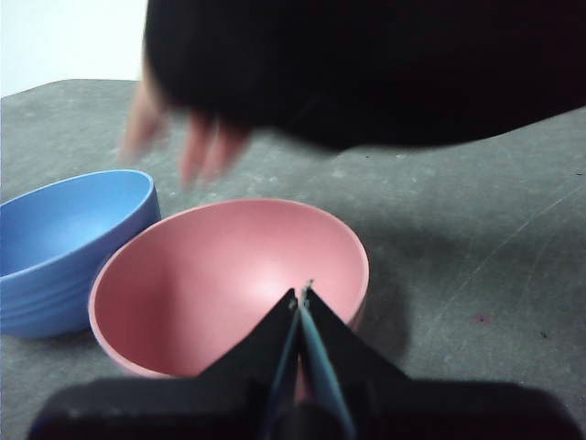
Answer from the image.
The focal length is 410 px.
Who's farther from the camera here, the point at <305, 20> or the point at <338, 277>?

point at <338, 277>

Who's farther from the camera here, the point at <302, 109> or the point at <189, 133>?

point at <189, 133>

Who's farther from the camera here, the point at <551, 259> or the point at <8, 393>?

point at <551, 259>

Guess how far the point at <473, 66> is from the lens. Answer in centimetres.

15.8

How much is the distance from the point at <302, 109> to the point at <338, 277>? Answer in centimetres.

11.4

